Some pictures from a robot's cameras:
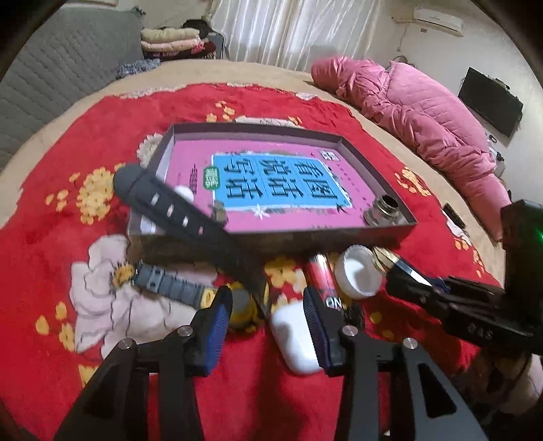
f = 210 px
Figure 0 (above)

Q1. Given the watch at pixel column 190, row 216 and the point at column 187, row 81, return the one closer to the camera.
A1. watch at pixel column 190, row 216

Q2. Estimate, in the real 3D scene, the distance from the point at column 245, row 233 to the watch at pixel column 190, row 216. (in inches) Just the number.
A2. 2.7

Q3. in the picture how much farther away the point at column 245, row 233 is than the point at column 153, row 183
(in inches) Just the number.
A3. 3.1

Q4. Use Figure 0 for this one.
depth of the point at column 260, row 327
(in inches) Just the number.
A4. 5.9

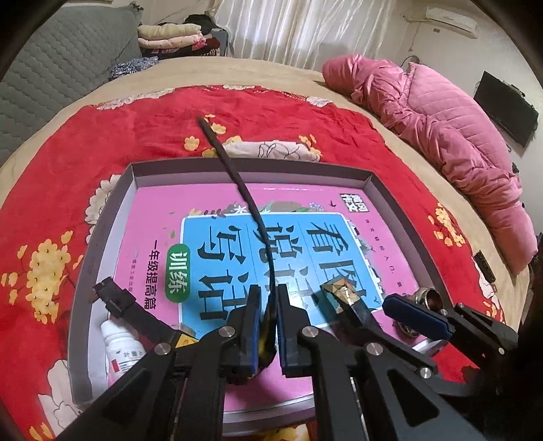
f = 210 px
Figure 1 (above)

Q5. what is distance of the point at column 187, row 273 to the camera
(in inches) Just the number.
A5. 5.9

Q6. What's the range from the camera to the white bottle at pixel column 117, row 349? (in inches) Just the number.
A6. 3.3

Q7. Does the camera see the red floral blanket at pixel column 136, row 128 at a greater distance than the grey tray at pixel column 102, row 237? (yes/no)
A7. Yes

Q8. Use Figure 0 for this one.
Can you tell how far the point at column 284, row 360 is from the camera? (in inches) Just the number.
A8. 5.2

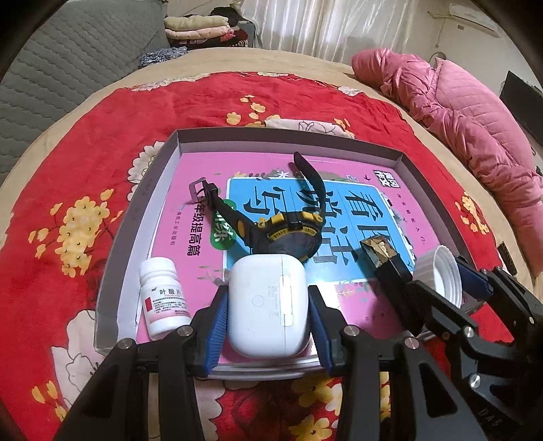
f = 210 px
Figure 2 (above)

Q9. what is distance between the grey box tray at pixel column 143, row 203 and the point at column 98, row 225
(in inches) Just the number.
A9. 2.5

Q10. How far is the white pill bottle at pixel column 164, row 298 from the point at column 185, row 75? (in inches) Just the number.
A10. 25.1

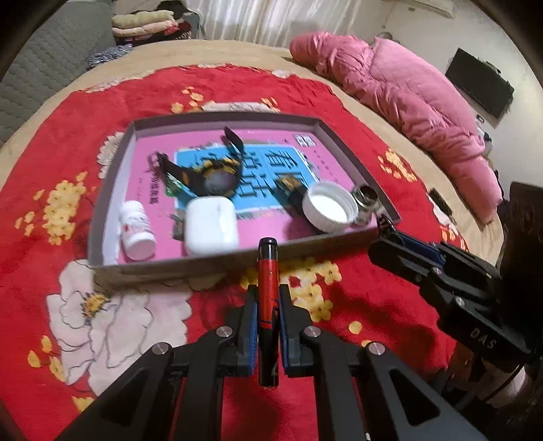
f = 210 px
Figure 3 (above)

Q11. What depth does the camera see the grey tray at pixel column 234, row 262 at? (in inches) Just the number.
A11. 6.2

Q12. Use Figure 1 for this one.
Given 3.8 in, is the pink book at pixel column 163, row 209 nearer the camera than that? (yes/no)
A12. No

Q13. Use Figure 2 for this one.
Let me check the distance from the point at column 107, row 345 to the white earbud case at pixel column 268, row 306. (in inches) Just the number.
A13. 3.8

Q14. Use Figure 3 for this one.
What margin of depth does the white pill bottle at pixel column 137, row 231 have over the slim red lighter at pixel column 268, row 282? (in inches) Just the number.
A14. 1.2

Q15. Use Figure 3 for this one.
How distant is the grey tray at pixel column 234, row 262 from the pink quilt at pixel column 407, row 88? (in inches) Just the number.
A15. 35.5

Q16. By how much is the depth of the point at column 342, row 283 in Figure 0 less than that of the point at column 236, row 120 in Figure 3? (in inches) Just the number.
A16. 4.0

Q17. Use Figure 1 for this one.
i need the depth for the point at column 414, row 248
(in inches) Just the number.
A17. 7.5

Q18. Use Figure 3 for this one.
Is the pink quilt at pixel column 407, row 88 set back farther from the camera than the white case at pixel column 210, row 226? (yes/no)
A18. Yes

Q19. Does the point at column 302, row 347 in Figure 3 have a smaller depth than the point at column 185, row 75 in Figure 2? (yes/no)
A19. Yes

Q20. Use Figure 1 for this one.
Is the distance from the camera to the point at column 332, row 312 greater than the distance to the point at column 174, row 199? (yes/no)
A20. No

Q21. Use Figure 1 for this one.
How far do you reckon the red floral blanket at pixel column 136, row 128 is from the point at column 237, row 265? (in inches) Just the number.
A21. 12.3

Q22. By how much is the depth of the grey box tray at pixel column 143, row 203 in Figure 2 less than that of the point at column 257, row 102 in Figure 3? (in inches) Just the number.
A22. 7.8

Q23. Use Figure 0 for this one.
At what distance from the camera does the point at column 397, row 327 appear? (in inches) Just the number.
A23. 6.3

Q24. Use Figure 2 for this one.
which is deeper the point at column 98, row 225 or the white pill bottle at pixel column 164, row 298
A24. point at column 98, row 225

